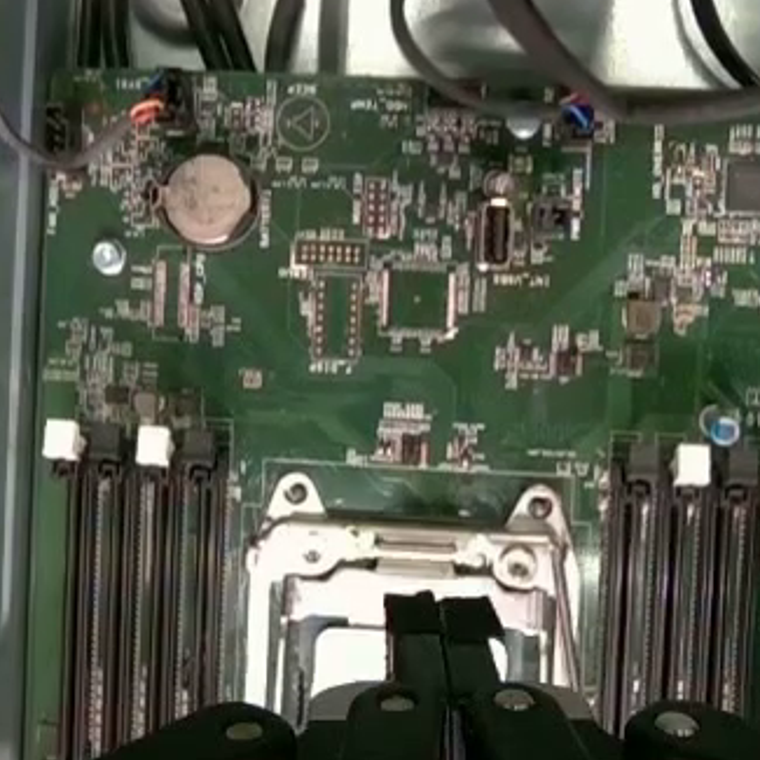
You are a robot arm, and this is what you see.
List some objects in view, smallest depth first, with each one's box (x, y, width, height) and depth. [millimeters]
- black memory slot: [706, 484, 52, 232]; 203 mm
- black memory slot: [664, 486, 54, 216]; 205 mm
- black memory slot: [601, 444, 70, 288]; 207 mm
- black memory slot: [185, 463, 39, 246]; 211 mm
- black memory slot: [147, 475, 38, 252]; 213 mm
- black memory slot: [126, 470, 38, 269]; 215 mm

